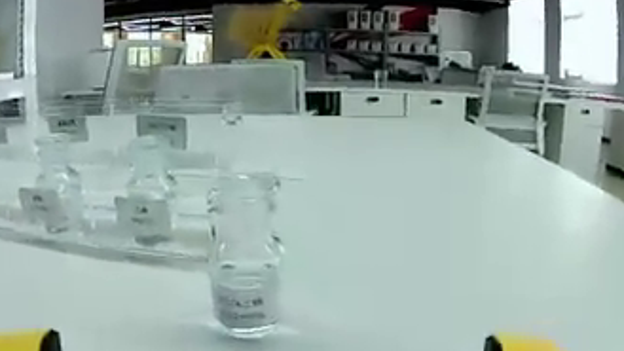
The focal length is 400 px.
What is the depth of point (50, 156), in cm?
34.5
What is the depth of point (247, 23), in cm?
274.8
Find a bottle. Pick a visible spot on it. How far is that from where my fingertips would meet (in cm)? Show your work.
Where the fingertips would meet: pixel (305, 311), depth ~ 12.8 cm
Bottle: pixel (245, 255), depth ~ 21.3 cm
Ahead = object depth - fingertip depth = 21.3 - 12.8 = 8.5 cm
Right of the fingertips ~ -2.6 cm
Down from the fingertips ~ 0.3 cm
Distance = sqrt(ahead**2 + right**2 + down**2) = sqrt(8.5**2 + (-2.6)**2 + 0.3**2) = 8.9 cm
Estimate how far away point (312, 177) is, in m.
0.55
